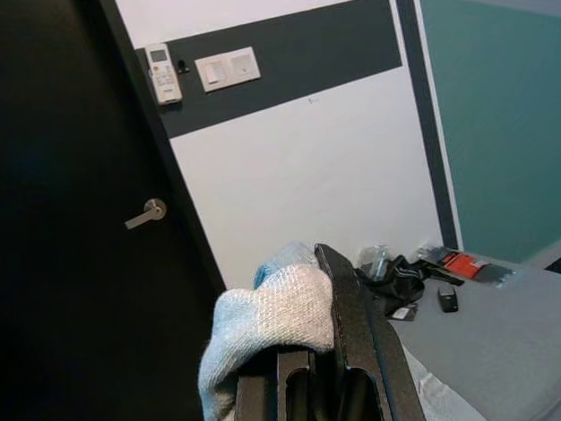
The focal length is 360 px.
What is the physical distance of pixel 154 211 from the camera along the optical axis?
96.4cm

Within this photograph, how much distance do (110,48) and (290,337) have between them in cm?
96.3

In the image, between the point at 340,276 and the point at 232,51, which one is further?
the point at 232,51

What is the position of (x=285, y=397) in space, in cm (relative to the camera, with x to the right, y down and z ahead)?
(0.1, 3.3, 6.5)

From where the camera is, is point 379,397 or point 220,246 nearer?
point 379,397

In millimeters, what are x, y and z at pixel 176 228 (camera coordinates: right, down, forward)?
(-285, 50, 997)

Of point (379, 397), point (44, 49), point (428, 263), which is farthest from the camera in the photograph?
point (428, 263)

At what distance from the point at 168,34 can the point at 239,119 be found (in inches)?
10.37

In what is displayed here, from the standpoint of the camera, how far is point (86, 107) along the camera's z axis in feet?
2.843

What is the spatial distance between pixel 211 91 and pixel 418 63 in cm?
69.4

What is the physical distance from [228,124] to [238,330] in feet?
3.066

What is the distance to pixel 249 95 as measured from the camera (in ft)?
3.183

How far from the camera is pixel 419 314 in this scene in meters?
0.988

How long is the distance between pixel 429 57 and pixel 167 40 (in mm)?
835

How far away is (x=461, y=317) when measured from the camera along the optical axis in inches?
36.92

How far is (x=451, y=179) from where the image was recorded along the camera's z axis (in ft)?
4.242

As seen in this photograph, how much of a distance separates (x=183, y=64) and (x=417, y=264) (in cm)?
91.6

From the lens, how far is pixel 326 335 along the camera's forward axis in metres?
0.072

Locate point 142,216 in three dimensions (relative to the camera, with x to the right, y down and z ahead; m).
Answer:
(-0.365, 0.015, 0.955)

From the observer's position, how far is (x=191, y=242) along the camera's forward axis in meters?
0.998

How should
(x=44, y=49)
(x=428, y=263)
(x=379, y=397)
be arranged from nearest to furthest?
(x=379, y=397)
(x=44, y=49)
(x=428, y=263)

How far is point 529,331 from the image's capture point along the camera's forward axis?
0.841 meters
